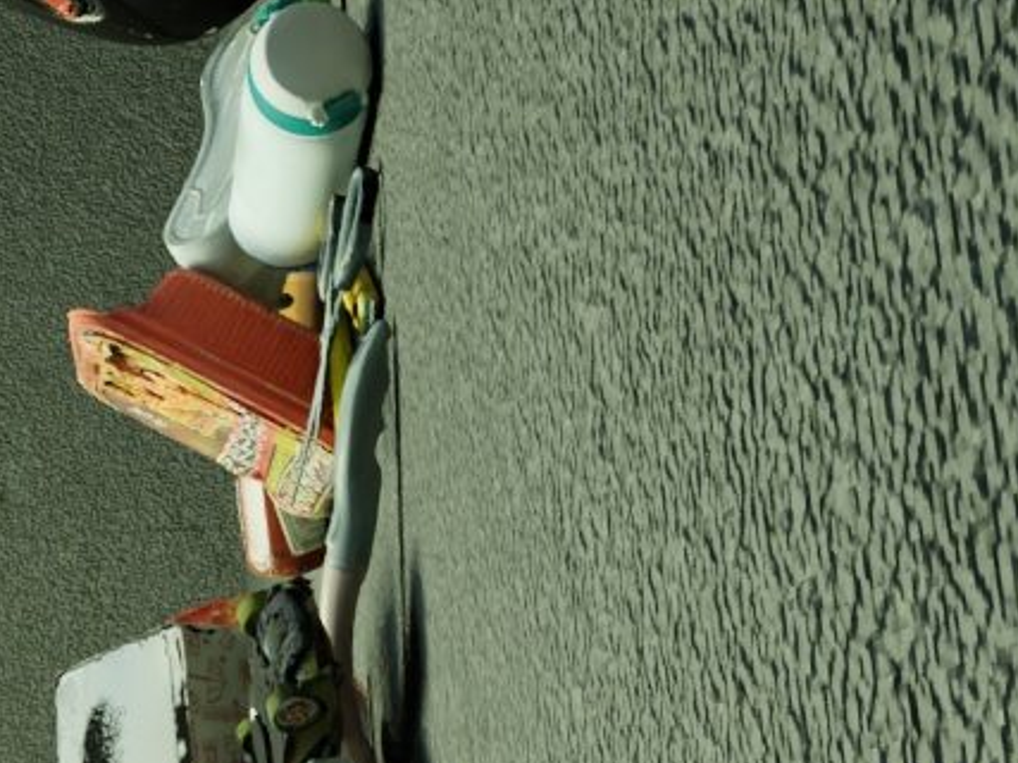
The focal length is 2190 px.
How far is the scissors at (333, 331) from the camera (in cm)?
109.8
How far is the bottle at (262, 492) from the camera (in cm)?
149.6
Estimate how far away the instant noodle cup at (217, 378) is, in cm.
130.2
